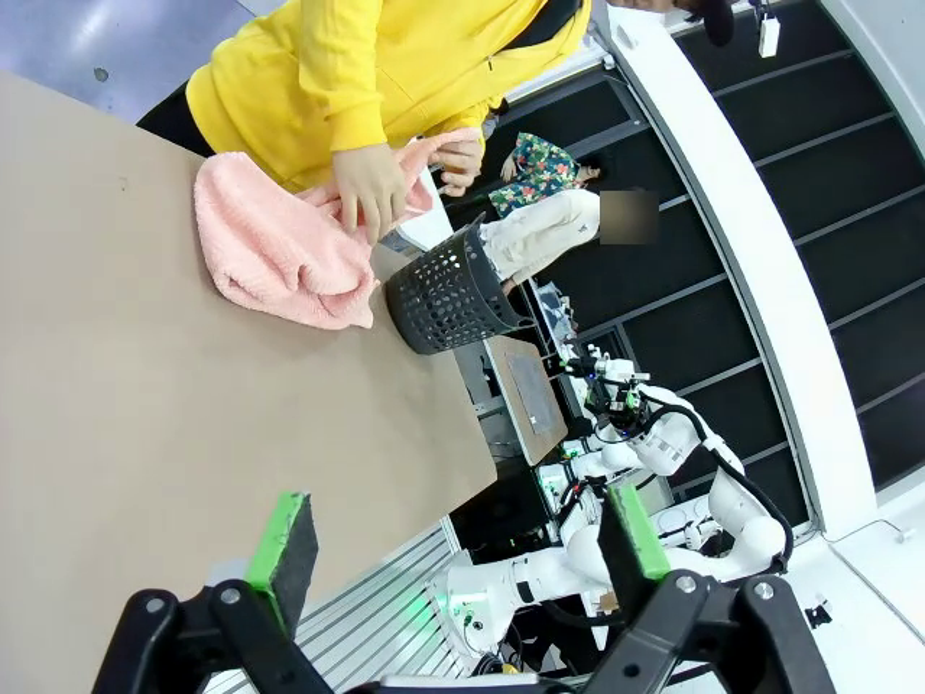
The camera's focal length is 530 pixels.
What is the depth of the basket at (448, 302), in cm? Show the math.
Actual span ≈ 20.5 cm
Edge pixels: (427, 252), (473, 342)
Span in pixels = sqrt((473 - 427)^2 + (342 - 252)^2) = 101 px
Distance from the camera = focal length * actual span / span in pixels = 530 * 20.5 / 101 = 107.6 cm
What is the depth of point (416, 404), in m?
0.993
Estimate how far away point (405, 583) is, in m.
0.958
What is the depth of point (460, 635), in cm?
100.5
